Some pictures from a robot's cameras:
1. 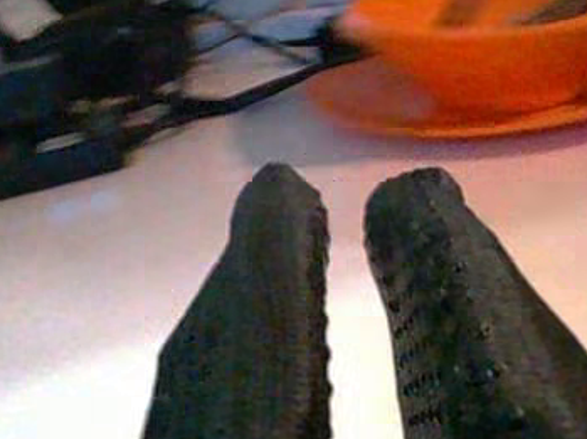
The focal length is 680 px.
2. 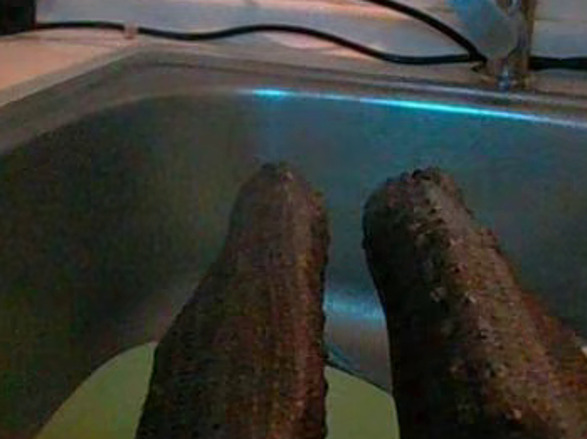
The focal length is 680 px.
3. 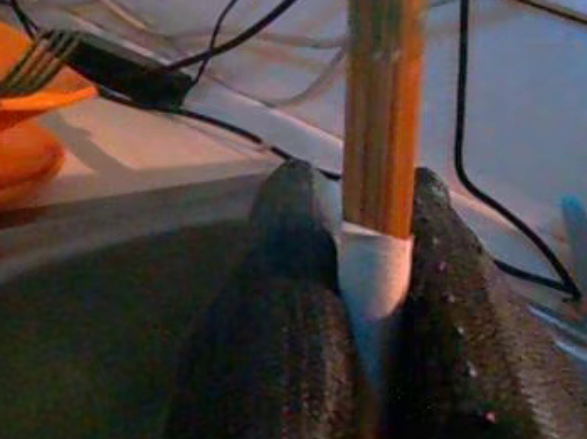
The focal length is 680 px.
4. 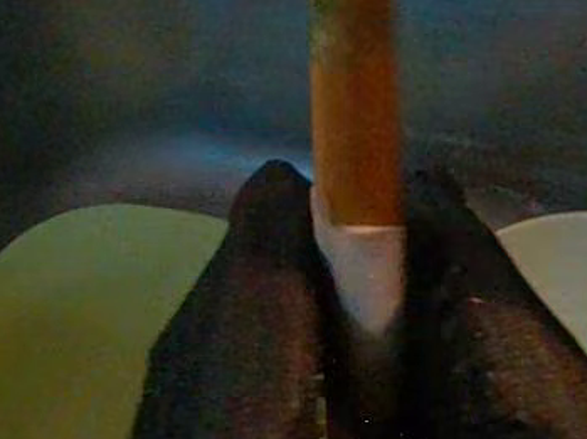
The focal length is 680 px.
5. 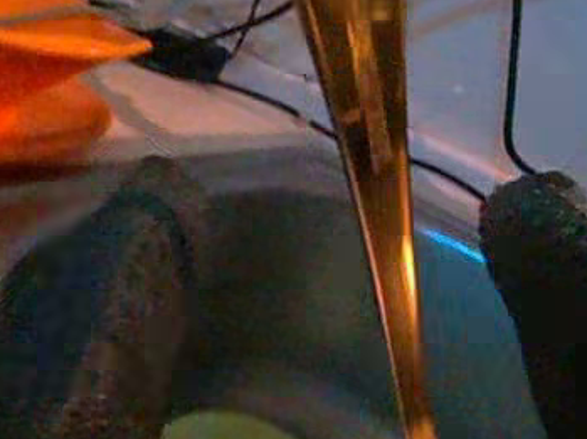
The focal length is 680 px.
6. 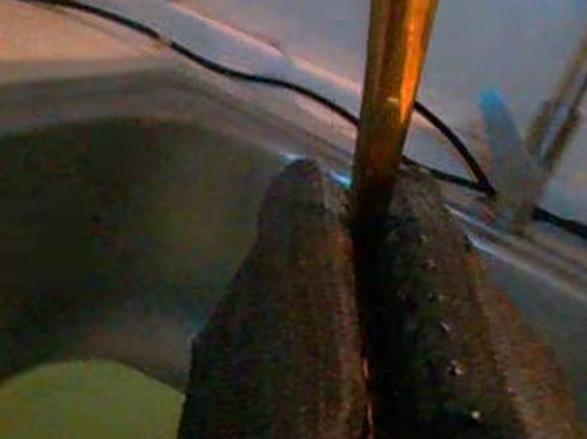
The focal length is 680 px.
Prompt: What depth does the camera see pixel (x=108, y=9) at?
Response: 21.3 inches

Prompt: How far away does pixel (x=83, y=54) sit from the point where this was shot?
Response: 17.7 inches

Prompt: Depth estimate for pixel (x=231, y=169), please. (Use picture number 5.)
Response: 16.5 inches

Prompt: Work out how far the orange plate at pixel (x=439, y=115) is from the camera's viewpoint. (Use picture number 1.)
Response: 14.2 inches

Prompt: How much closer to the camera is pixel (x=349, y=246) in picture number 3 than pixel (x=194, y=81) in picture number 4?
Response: 12.9 inches

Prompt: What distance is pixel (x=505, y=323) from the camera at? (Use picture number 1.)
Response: 2.6 inches

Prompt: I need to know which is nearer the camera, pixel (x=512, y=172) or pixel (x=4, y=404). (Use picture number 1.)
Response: pixel (x=4, y=404)

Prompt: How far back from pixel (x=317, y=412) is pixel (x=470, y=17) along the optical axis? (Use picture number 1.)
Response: 14.2 inches

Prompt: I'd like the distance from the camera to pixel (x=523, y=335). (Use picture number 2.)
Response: 2.6 inches

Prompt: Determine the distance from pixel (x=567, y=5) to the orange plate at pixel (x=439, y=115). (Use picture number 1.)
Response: 3.5 inches

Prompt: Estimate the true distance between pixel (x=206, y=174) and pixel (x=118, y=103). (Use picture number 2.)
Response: 2.8 inches

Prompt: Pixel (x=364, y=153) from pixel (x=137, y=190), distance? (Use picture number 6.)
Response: 13.5 inches

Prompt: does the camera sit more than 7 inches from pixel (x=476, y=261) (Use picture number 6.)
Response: no

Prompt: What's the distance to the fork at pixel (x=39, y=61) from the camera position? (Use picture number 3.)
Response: 9.9 inches

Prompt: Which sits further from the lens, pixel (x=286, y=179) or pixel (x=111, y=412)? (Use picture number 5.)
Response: pixel (x=286, y=179)

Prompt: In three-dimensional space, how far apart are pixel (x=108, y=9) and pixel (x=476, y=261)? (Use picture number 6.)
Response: 20.7 inches

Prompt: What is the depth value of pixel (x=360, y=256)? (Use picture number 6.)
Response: 3.4 inches

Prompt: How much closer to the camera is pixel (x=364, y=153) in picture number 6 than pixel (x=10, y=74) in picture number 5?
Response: 7.5 inches

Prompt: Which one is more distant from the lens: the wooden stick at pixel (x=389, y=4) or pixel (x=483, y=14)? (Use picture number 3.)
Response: pixel (x=483, y=14)

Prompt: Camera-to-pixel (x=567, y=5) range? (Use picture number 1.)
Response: 13.7 inches

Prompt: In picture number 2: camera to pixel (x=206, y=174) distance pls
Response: 17.3 inches

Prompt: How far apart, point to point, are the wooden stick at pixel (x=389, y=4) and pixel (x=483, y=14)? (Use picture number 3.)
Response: 19.0 inches

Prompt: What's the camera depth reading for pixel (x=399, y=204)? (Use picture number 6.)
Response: 3.3 inches

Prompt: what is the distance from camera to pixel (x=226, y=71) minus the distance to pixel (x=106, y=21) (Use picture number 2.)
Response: -3.4 inches

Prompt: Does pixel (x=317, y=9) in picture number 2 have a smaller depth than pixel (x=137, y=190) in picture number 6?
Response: no

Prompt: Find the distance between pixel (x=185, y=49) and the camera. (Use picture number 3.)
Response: 24.5 inches

